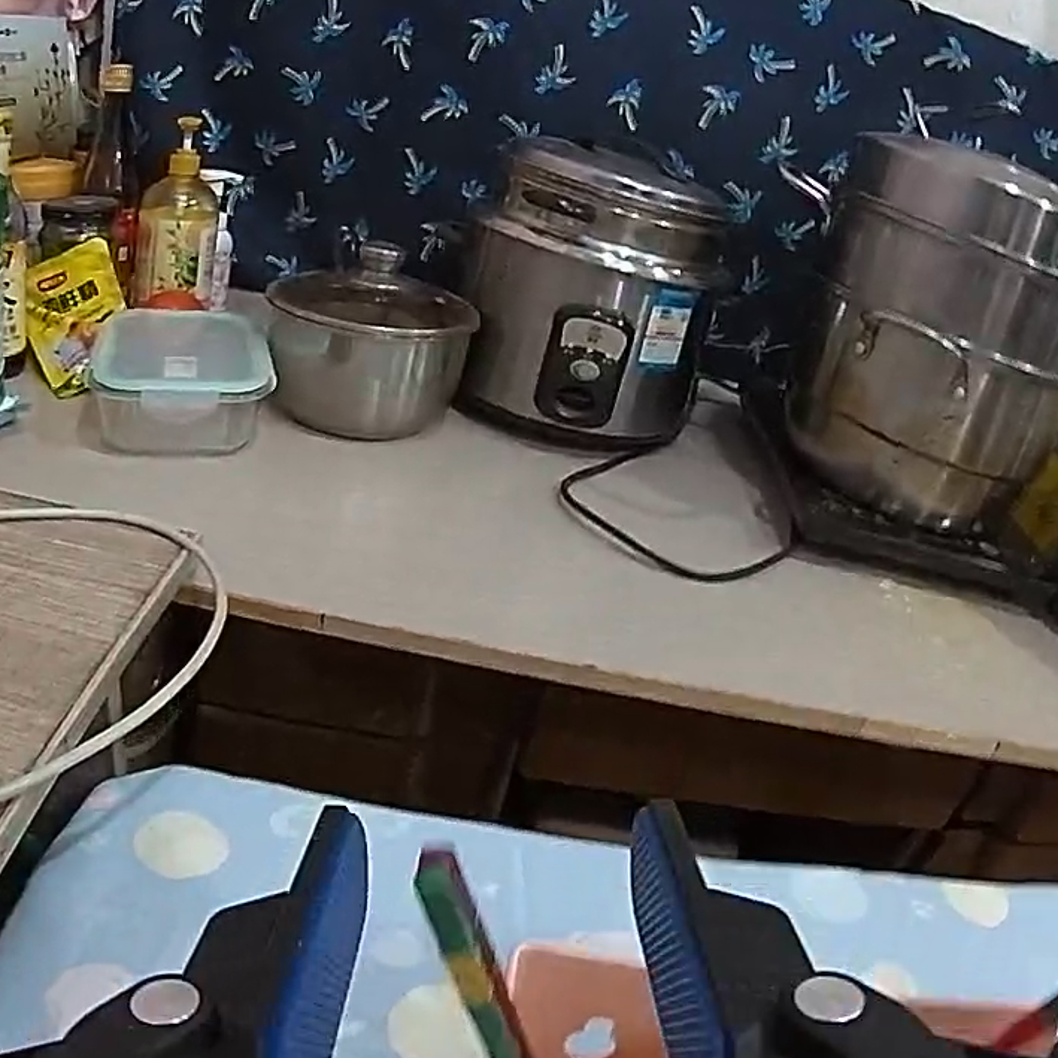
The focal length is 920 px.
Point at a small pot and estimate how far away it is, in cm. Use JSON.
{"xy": [367, 343], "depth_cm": 72.5}
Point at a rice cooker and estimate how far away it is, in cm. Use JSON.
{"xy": [591, 314], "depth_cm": 75.5}
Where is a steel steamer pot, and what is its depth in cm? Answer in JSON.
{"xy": [957, 351], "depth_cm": 64.7}
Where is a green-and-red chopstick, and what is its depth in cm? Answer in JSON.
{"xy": [479, 985], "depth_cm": 17.9}
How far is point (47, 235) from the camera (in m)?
0.74
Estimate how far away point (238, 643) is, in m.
0.71
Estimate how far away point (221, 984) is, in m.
0.08
